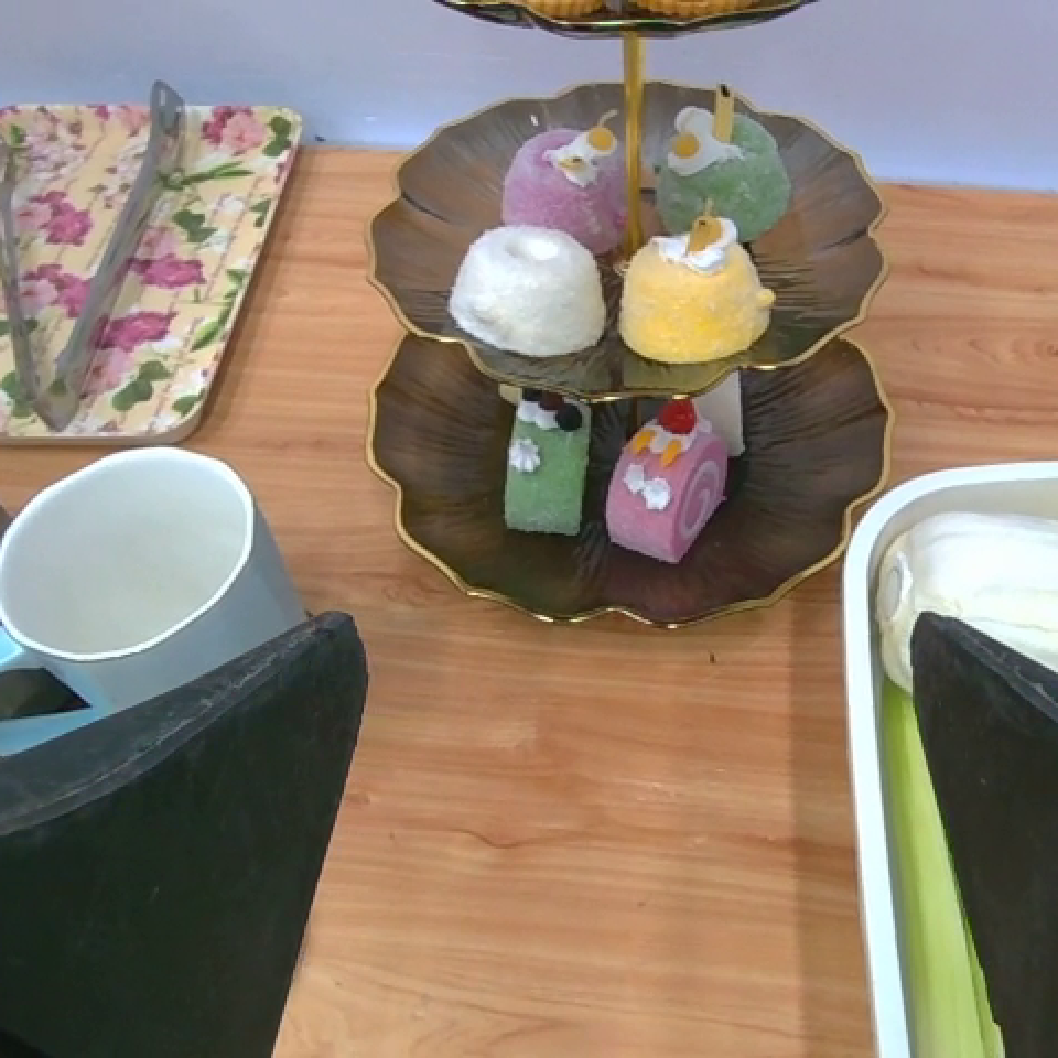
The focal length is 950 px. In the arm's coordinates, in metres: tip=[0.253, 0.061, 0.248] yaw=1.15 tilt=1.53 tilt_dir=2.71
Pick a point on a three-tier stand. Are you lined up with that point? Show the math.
Three-tier stand: pixel (821, 419)
Spot straight below the gripper: (618, 977)
Gap right in the picture ≈ 0.097 m
Gap up in the picture ≈ 0.249 m
Picture right, in the arm's axes = (cos(yaw), sin(yaw)) = (cos(1.15), sin(1.15)) = (0.408, 0.913)
Picture up, in the arm's axes = (-sin(yaw), cos(yaw)) = (-0.913, 0.408)
Move = gap right · picture right + gap up · picture up = 0.097 · (0.408, 0.913) + 0.249 · (-0.913, 0.408) = (-0.188, 0.190) m
Goal = tip + move = (0.253, 0.061) + (-0.188, 0.190) = (0.065, 0.251) m
Length of the move = √((-0.188)² + 0.190²) = 0.267 m
Lined up (within 0.02 m)? 0.267 ≥ 0.02, so no
